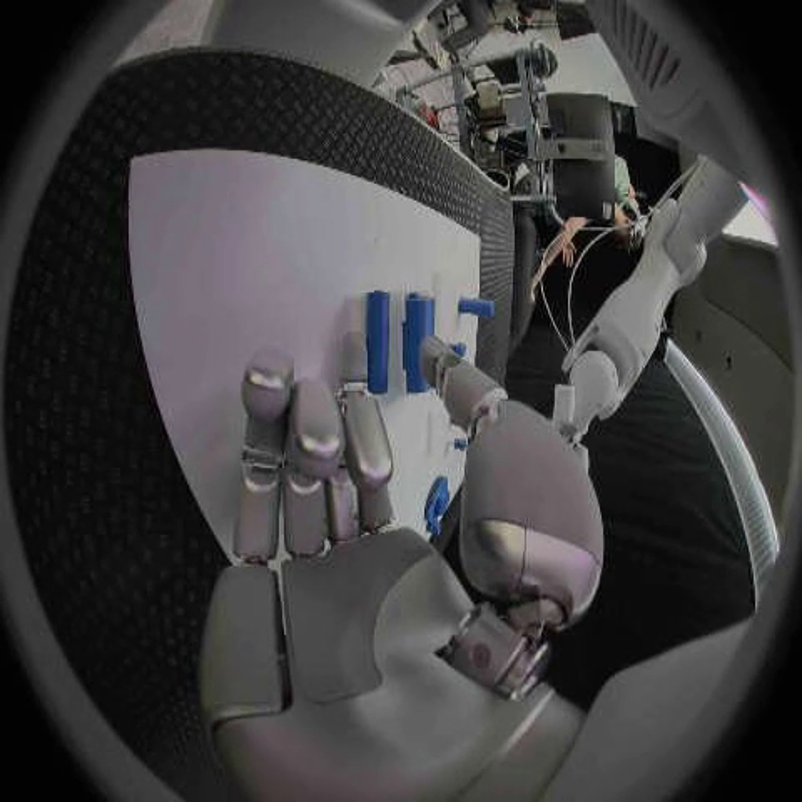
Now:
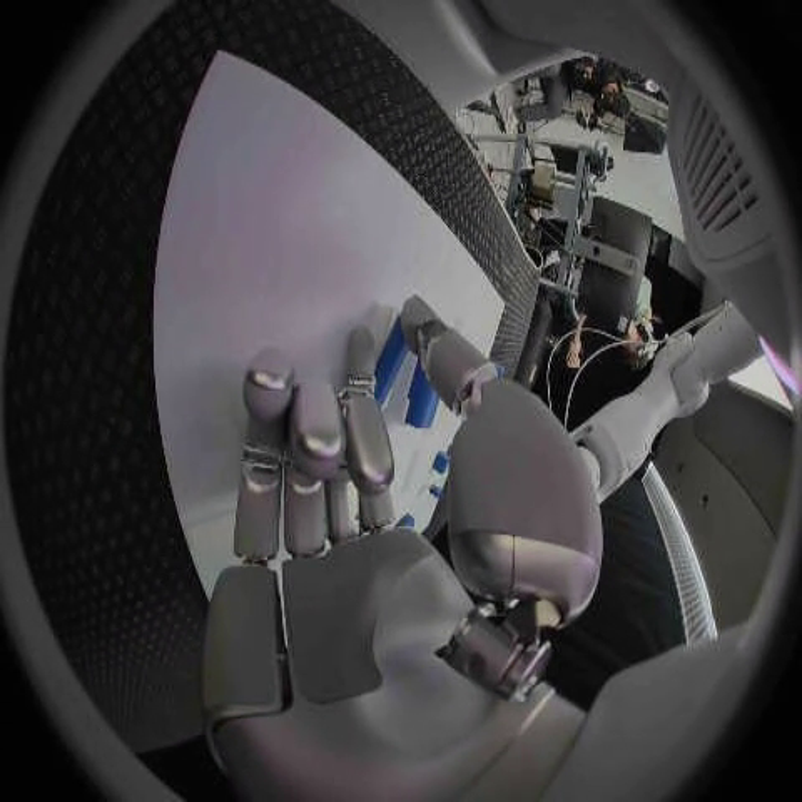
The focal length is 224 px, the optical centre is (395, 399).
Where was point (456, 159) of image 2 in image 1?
[390, 124]
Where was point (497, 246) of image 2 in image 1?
[458, 188]
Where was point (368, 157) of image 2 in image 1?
[302, 170]
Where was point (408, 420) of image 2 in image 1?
[409, 389]
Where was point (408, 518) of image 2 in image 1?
[440, 481]
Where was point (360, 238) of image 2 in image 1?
[317, 247]
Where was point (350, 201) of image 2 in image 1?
[297, 219]
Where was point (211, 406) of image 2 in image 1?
[232, 457]
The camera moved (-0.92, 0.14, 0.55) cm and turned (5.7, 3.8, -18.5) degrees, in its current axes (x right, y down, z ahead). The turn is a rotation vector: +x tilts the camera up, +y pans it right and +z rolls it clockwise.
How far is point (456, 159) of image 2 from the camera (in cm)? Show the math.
Match in image 1: (390, 124)
Lens distortion: too large to triangulate
Depth ≈ 13.8 cm
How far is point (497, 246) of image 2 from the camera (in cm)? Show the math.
Match in image 1: (458, 188)
Lens distortion: too large to triangulate
Depth ≈ 24.1 cm
